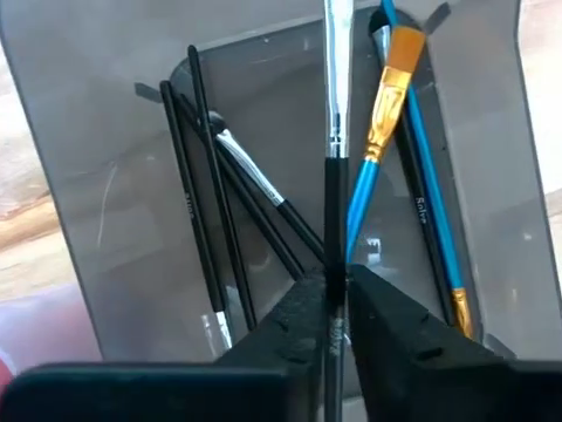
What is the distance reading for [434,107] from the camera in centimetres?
16.5

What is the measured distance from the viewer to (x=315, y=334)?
0.219 feet

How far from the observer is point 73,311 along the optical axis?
190mm

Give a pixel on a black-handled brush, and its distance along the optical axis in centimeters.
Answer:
(333,176), 10.2 centimeters

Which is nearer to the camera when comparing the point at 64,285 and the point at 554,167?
the point at 554,167

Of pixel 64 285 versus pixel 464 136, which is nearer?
pixel 464 136

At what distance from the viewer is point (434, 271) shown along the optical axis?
0.560 ft

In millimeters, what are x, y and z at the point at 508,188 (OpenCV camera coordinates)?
(104, -10, 166)

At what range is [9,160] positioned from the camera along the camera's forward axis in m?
0.185

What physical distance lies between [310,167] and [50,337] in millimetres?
153

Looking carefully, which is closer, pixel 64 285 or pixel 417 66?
pixel 417 66

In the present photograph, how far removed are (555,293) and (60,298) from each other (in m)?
0.237

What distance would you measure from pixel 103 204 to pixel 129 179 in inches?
0.69

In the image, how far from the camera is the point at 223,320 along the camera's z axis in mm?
184

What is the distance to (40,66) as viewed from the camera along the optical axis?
0.179 meters

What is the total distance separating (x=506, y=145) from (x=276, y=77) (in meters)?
0.107

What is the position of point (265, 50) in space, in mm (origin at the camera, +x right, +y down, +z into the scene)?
(-7, -71, 169)

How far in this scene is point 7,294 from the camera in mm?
192
